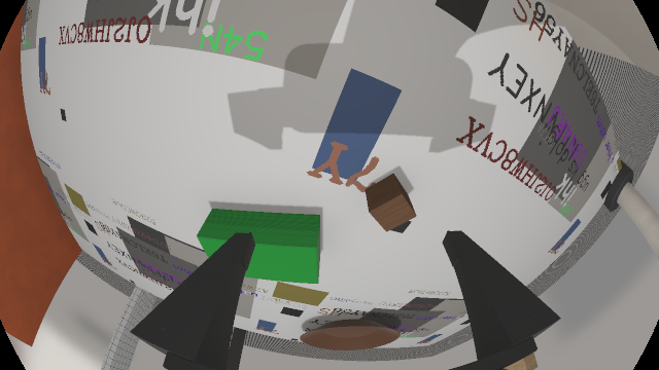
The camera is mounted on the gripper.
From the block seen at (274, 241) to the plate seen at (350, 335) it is 33.2cm.
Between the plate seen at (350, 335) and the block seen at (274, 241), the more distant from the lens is the plate.
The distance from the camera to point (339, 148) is 14.2cm.
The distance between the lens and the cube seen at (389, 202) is 13.5cm.
